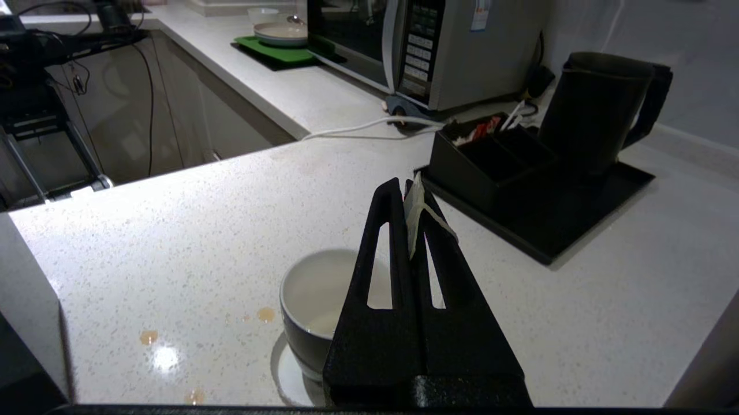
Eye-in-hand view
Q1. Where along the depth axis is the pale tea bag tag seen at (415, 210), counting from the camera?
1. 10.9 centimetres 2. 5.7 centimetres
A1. 1

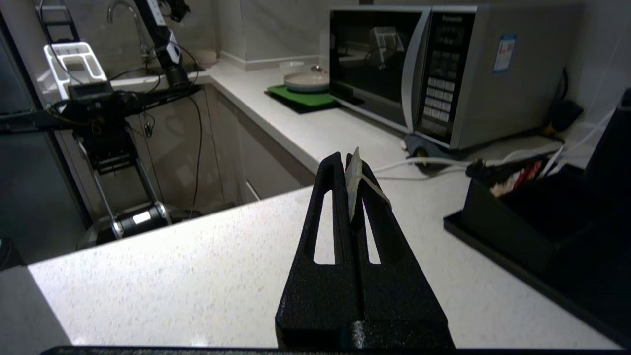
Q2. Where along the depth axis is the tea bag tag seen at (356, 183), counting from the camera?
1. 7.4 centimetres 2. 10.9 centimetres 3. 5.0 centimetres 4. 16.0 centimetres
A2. 2

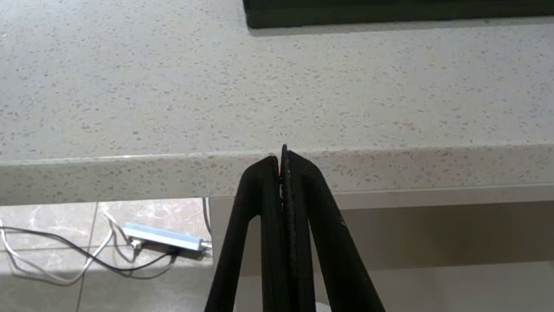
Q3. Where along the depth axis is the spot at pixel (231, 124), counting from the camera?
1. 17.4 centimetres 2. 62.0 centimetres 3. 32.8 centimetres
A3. 3

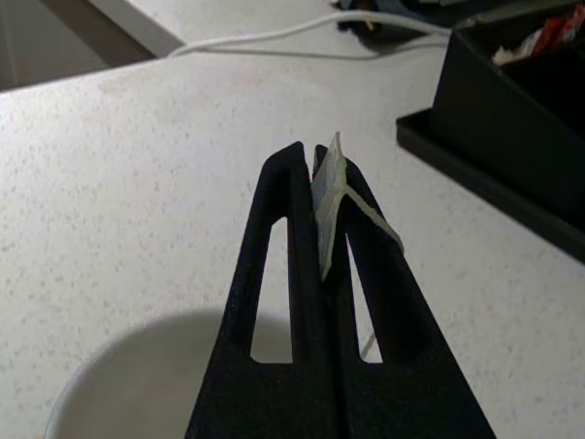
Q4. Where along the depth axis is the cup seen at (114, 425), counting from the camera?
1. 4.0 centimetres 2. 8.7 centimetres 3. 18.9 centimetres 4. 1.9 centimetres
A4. 3

